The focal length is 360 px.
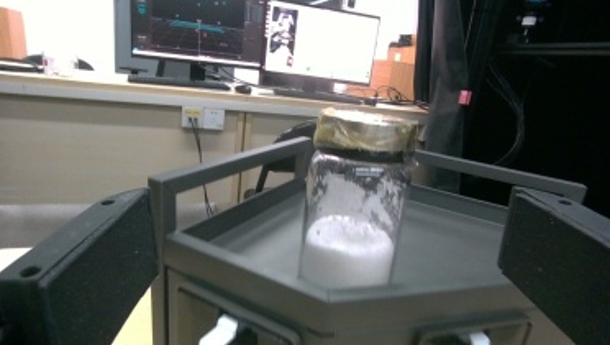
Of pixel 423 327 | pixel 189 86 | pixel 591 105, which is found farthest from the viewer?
pixel 189 86

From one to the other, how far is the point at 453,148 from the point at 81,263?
5.373ft

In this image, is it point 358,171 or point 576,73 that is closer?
point 358,171

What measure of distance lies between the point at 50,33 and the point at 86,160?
274.8cm

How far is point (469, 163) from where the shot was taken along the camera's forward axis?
386 mm

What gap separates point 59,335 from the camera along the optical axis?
58mm

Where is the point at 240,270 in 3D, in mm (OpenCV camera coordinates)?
(-35, 53, 192)

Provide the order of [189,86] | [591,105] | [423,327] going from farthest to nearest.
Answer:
[189,86], [591,105], [423,327]

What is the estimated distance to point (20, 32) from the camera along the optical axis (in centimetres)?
331.9

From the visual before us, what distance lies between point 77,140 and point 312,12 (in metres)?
1.26

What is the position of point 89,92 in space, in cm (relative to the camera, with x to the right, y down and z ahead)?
(-84.0, -31.0, 135.7)

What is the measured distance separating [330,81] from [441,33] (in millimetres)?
647

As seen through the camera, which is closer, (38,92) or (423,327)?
(423,327)

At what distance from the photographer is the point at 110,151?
145.4 centimetres

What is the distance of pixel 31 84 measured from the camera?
1280mm

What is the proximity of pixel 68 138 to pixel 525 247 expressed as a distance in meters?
1.64

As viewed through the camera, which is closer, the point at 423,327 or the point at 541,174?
the point at 423,327

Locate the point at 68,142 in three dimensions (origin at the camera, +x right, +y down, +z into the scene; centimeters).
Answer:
(-94.8, -12.1, 138.9)

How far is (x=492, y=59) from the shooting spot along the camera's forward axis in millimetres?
1506

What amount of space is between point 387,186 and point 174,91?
1440 mm

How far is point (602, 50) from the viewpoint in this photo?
1134 millimetres

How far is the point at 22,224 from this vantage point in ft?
5.20

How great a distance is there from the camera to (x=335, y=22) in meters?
1.89
